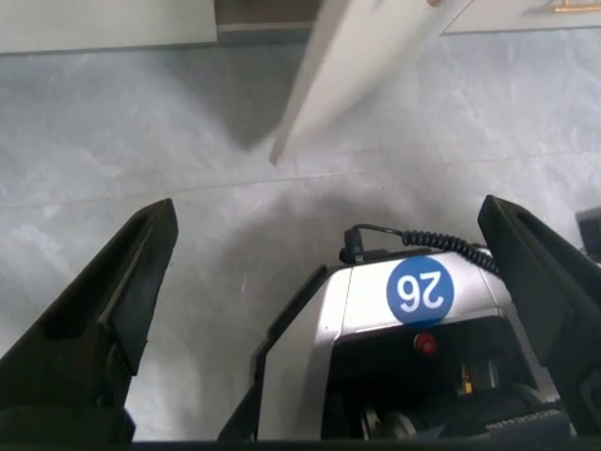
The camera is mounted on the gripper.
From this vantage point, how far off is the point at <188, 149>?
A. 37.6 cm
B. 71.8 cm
B. 71.8 cm
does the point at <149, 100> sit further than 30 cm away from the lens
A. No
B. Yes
B. Yes
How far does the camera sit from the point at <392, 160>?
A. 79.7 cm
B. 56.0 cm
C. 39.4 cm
A. 79.7 cm
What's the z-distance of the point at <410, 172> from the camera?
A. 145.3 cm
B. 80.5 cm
B. 80.5 cm
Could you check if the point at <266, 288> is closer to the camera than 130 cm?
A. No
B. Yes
B. Yes
